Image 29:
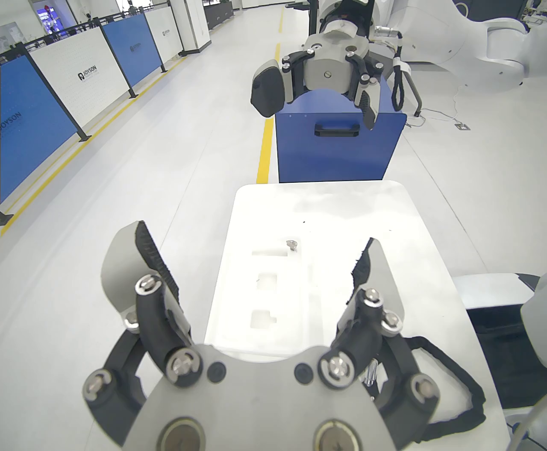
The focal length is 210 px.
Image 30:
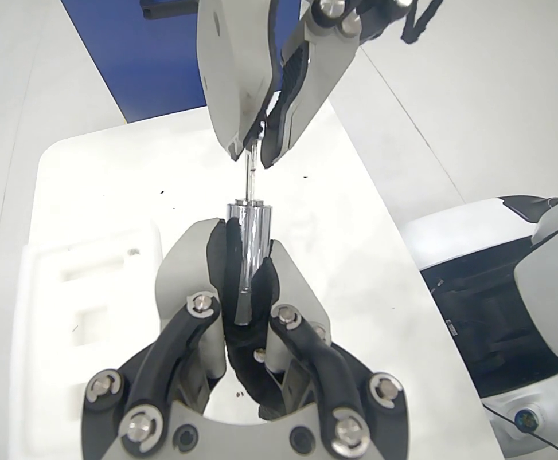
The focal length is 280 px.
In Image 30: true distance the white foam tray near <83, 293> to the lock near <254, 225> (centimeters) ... 36.5
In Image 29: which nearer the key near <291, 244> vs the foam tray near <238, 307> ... foam tray
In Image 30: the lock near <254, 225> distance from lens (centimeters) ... 11.3
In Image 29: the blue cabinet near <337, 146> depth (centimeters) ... 70.7
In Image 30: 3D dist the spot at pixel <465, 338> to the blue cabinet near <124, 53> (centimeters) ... 99.9
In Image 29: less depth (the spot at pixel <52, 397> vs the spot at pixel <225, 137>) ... spot at pixel <52, 397>
